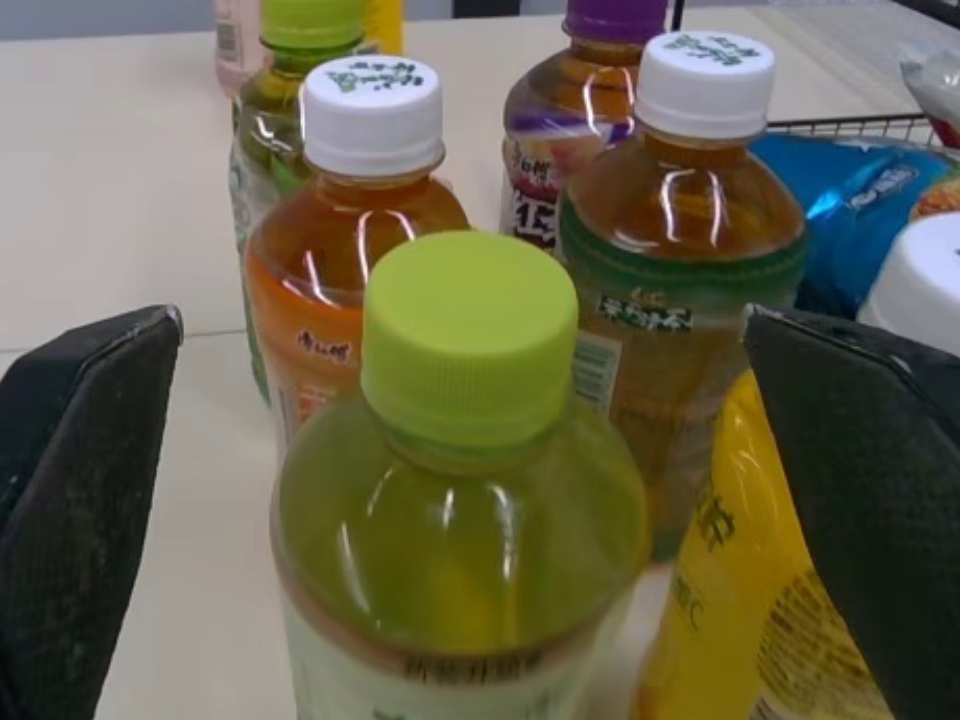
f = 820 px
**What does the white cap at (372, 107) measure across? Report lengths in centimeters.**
2.9 centimeters

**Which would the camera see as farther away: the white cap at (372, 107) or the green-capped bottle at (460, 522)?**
the white cap

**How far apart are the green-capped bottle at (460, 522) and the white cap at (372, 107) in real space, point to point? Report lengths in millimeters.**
85 millimeters

